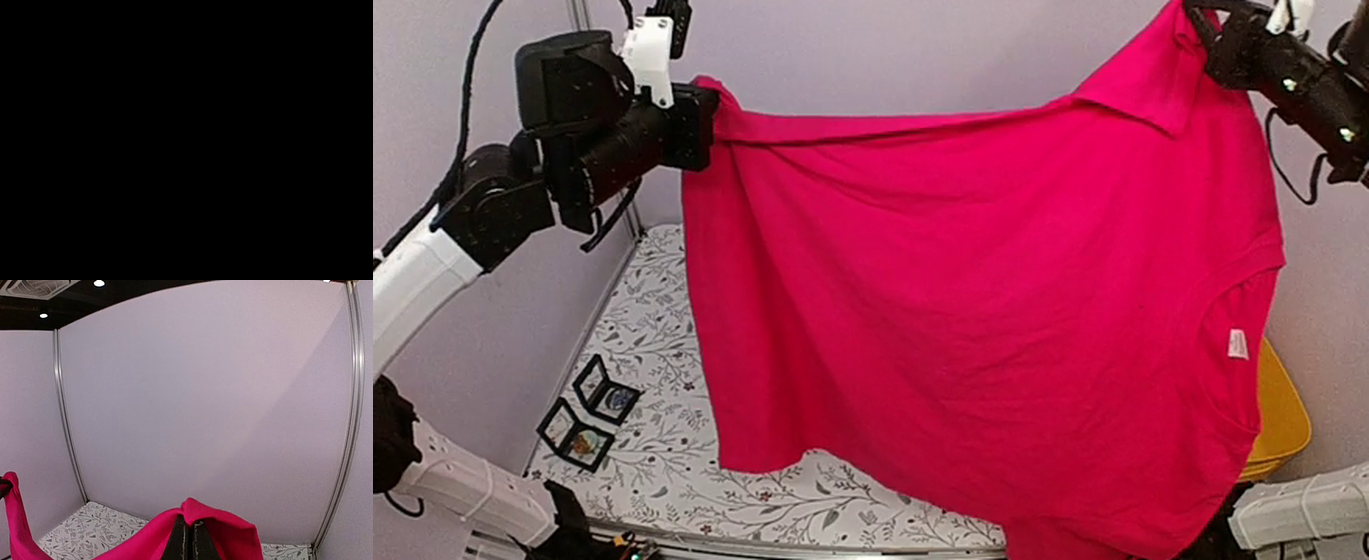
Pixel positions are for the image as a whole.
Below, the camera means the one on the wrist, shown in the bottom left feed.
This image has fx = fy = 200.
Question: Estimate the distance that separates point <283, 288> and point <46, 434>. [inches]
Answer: 43.6 in

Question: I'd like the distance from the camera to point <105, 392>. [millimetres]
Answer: 752 mm

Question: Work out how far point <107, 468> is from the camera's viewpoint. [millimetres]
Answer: 861 mm

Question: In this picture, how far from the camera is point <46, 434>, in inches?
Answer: 30.8 in

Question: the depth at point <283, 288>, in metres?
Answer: 0.443 m

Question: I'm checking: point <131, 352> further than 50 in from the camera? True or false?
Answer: False

